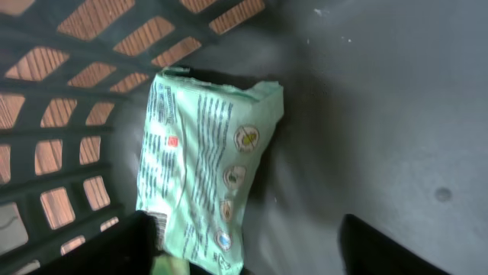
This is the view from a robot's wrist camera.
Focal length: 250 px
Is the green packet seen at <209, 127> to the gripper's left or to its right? Left.
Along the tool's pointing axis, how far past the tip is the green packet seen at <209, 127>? 1.5 inches.
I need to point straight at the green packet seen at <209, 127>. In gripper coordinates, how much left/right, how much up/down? Left: 0.6 inches, up: 1.0 inches.
